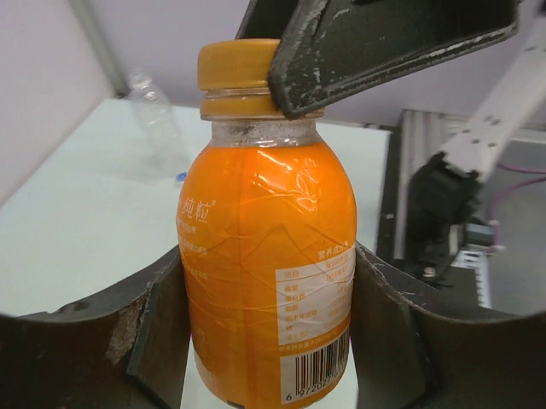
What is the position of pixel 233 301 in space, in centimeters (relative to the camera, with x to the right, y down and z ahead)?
(-1.3, 2.8, 9.8)

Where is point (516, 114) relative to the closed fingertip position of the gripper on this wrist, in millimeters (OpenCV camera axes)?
(280, -125, 232)

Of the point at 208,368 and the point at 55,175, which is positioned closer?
the point at 208,368

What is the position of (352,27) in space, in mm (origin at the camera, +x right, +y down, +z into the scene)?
(21, -48, 88)

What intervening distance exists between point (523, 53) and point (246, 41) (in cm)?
44.0

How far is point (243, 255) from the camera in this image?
9.3 centimetres

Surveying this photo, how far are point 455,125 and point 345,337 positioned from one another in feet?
2.304

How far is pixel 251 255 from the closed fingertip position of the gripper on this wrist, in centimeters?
5.7

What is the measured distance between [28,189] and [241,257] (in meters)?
0.758

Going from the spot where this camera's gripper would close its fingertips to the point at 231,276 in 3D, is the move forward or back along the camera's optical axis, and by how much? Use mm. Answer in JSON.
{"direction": "back", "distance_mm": 54}

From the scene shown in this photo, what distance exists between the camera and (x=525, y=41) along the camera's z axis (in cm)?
56.6

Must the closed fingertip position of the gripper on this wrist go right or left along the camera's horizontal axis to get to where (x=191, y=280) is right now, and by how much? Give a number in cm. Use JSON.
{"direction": "left", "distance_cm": 2.5}

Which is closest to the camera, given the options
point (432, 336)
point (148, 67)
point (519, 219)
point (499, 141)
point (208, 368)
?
point (432, 336)

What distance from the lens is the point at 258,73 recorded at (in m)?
0.087

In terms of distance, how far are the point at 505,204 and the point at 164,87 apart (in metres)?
0.805

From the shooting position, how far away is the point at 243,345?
0.102 meters

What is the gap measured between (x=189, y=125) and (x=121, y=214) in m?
0.262

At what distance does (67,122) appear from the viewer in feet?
2.493

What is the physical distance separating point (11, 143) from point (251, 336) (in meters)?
0.765

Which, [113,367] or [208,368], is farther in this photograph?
[208,368]

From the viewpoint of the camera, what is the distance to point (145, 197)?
63.2cm

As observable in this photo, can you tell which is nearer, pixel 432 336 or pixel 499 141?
pixel 432 336

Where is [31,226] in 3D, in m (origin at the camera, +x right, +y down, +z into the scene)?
(-0.451, 0.035, 0.609)

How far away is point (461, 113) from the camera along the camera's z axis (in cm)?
70.4

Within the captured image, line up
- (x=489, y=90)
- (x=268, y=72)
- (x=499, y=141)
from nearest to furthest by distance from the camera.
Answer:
(x=268, y=72), (x=499, y=141), (x=489, y=90)

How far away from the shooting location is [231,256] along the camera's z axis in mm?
94

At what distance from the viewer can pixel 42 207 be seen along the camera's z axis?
636 millimetres
